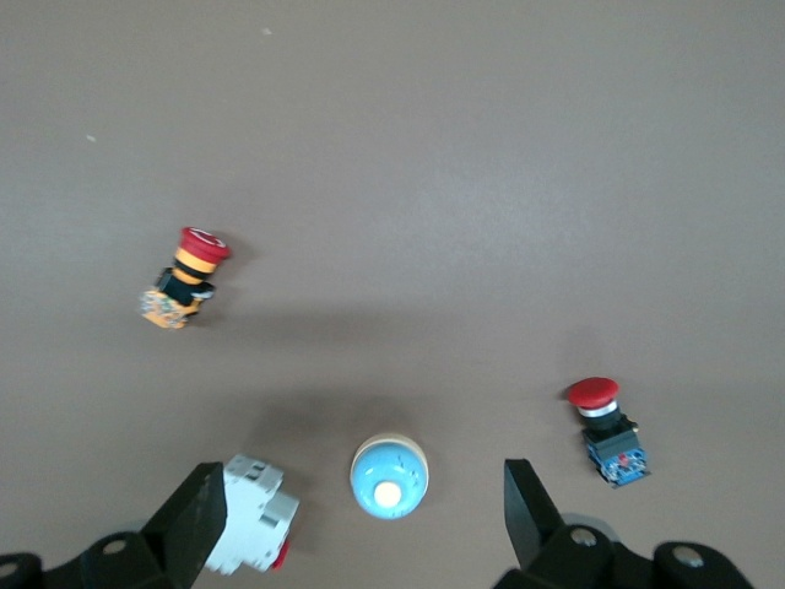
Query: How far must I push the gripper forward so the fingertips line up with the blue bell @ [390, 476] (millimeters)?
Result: 189 millimeters ahead.
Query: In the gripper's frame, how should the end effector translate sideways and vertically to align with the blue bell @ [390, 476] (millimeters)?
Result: Go 9 millimeters right and 101 millimeters down.
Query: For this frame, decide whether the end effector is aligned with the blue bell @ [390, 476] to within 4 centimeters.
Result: No.
